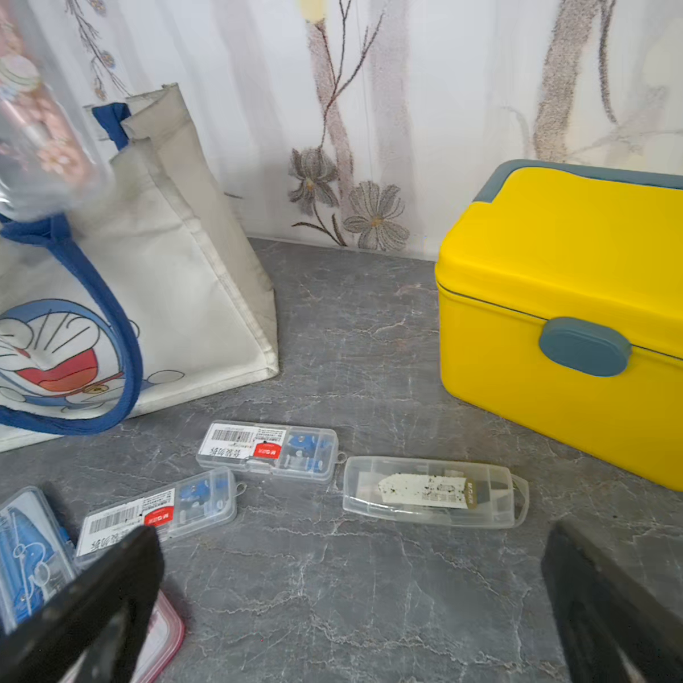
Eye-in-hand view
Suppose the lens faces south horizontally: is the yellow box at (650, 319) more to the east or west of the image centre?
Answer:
west
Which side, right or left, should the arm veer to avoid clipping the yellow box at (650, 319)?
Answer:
left
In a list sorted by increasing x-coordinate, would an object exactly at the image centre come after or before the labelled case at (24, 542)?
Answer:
after
